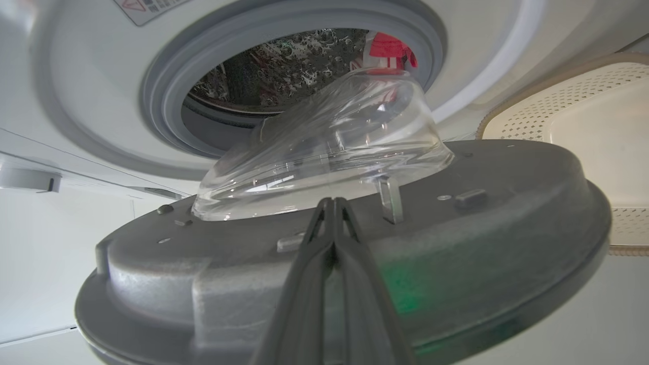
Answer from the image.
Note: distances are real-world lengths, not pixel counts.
what is distance between the point at (121,157) and the point at (118,162) -> around 0.007 metres
Distance of the point at (121,157) from the lens? -> around 0.253 metres
The point at (119,160) is how far from the camera? -> around 0.255 metres
The point at (115,161) closer than 0.2 metres to the lens? -> no
Compute the depth of the point at (123,152) in camera coordinates. -> around 0.248 metres
From this vantage point, how far off is the point at (118,162)? -> around 0.254 metres
